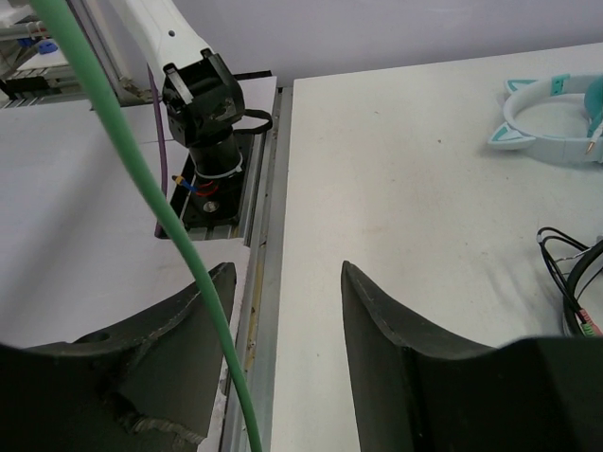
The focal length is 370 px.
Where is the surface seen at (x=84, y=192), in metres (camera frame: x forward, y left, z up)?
(0.533, 0.313, 0.048)

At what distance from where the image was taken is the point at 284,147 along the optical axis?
21.78 inches

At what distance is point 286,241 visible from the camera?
16.14 inches

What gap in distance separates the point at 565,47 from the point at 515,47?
7.8 centimetres

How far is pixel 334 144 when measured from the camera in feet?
1.748

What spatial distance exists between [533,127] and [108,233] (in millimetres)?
573

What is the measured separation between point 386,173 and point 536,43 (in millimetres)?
465

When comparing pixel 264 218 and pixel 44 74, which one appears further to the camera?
pixel 44 74

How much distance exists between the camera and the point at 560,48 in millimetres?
651

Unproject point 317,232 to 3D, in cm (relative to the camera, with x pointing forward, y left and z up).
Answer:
(41.4, -1.8, -0.8)

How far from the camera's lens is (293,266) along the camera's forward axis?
38.4 cm

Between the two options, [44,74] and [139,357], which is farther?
[44,74]

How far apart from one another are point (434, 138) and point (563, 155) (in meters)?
0.152

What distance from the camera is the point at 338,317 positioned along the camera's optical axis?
33.4 centimetres

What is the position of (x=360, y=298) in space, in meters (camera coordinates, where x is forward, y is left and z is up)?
(0.104, -0.016, -0.020)

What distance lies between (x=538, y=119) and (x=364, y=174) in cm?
26.1

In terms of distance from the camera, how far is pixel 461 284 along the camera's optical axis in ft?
1.120

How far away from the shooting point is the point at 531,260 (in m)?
0.350

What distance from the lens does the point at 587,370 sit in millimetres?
32

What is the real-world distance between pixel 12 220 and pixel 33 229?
0.169 feet

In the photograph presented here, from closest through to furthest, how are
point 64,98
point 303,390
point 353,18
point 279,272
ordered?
point 303,390 → point 279,272 → point 353,18 → point 64,98

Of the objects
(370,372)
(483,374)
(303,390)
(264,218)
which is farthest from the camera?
(264,218)
